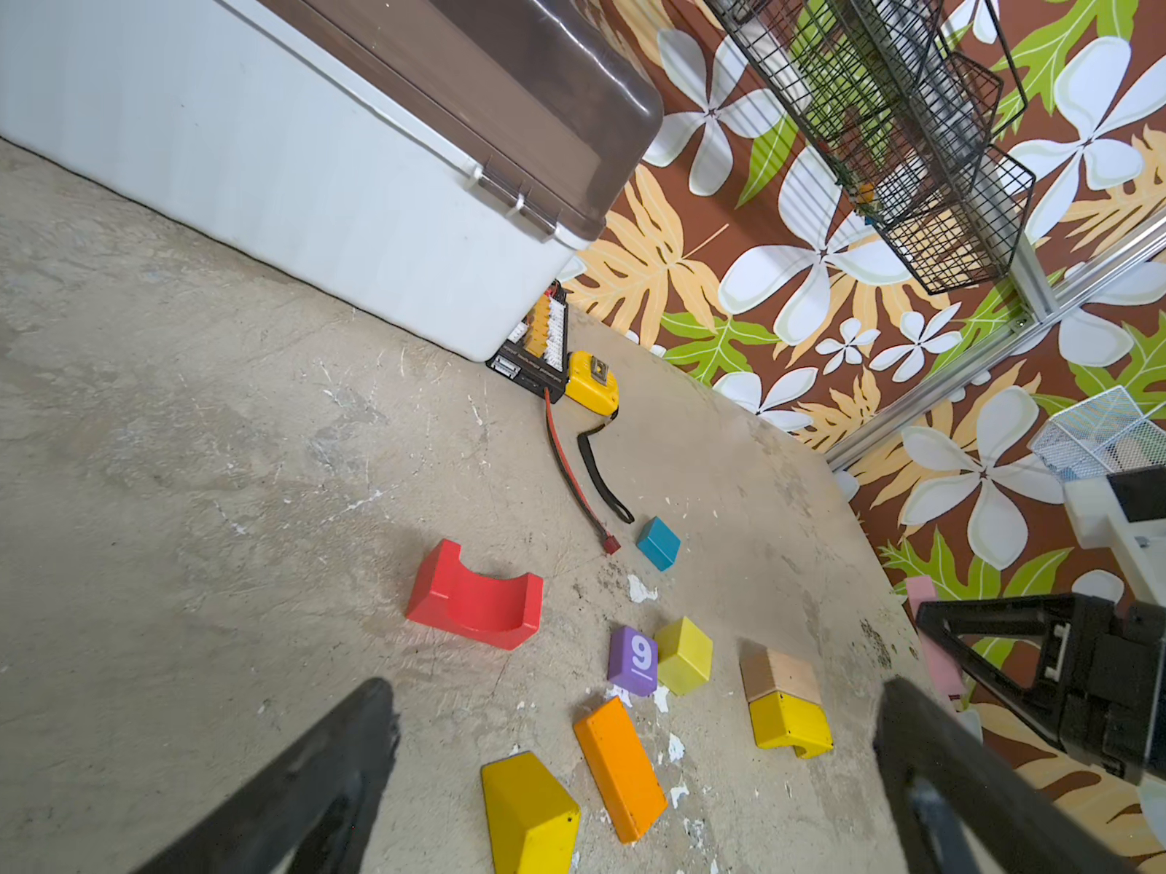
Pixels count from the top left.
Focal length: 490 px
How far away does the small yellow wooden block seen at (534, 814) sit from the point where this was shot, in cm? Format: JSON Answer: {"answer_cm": 20.9}
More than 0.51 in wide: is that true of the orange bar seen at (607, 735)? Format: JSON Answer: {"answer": true}
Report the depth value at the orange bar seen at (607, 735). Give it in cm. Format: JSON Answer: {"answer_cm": 26.6}
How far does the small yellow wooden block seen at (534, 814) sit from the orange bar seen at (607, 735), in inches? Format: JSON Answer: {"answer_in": 2.5}
